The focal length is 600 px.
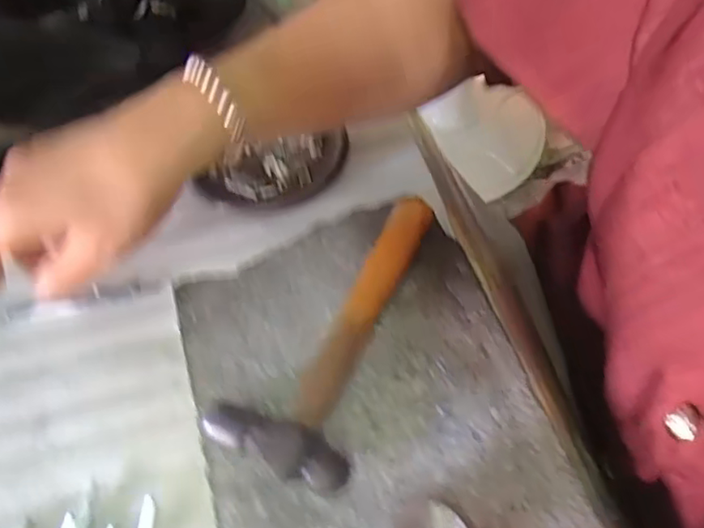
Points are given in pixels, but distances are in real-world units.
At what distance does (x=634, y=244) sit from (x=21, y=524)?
0.316 metres

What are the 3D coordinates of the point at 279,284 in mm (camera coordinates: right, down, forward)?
(-37, 11, 305)

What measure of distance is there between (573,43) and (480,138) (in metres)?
0.726

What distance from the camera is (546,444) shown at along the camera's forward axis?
0.264 meters

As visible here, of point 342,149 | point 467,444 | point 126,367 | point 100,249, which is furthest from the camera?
point 342,149

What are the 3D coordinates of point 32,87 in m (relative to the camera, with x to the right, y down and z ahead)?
(-0.255, -0.142, 0.479)

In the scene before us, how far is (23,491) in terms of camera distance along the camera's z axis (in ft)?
1.012

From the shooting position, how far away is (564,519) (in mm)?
246

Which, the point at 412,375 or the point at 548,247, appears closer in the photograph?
the point at 412,375

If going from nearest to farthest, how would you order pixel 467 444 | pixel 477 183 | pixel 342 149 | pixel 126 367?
1. pixel 467 444
2. pixel 126 367
3. pixel 342 149
4. pixel 477 183

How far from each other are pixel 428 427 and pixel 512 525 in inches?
2.00

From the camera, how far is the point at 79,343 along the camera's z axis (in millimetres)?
354

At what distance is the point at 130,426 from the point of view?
326 millimetres

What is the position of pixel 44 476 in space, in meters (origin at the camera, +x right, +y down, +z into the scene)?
(-0.160, 0.111, 0.313)

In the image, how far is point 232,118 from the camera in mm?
284

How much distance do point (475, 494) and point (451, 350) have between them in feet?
0.216

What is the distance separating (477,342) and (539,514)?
80mm

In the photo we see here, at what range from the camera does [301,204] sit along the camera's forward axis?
0.392 m

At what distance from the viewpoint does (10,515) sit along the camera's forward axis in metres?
0.302

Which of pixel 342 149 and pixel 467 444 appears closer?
pixel 467 444

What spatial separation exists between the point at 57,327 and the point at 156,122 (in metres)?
0.158

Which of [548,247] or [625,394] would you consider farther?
[548,247]

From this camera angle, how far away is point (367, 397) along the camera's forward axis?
0.274m
